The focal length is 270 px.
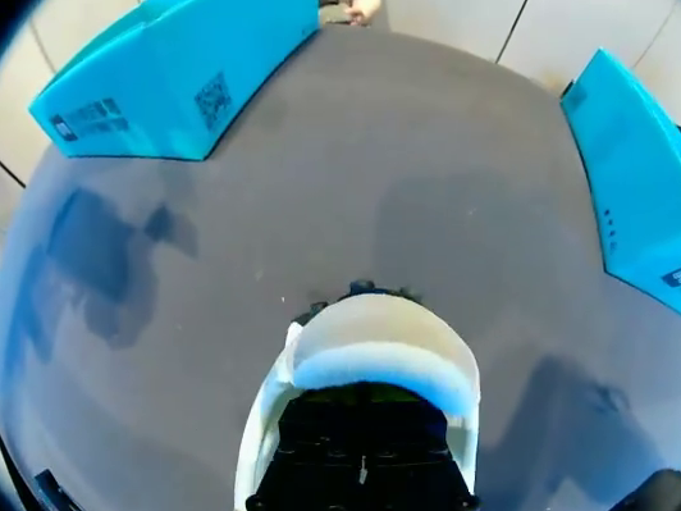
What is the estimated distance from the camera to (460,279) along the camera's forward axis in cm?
17.5

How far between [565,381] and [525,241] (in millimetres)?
125

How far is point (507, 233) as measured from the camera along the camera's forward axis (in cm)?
18.9

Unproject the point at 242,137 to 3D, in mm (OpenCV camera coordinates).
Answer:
(-92, -110, 223)

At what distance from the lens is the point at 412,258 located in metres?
0.181

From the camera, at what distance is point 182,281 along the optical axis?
17.6cm

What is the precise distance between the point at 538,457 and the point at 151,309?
0.326 meters

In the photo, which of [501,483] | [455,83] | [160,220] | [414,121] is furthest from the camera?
[455,83]

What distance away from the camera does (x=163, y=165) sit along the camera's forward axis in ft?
0.711

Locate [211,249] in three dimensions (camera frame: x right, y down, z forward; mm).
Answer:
(-96, -6, 184)

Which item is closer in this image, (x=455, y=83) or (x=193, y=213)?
(x=193, y=213)

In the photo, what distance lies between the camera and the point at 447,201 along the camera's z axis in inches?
7.78

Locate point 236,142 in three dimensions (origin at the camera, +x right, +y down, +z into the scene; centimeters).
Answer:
(-9.7, -10.4, 22.1)

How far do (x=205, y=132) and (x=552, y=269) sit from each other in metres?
0.322

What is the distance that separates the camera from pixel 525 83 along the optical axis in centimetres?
28.4

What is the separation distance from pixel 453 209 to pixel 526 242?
0.234ft

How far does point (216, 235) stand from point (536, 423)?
286mm

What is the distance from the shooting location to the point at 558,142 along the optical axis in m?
0.237

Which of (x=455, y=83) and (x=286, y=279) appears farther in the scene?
(x=455, y=83)

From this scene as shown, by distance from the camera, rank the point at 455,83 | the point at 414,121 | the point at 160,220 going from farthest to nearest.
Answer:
the point at 455,83, the point at 414,121, the point at 160,220

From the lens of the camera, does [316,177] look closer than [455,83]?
Yes

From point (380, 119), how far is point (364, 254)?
13.7 centimetres

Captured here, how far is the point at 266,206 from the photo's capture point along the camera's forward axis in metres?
0.196
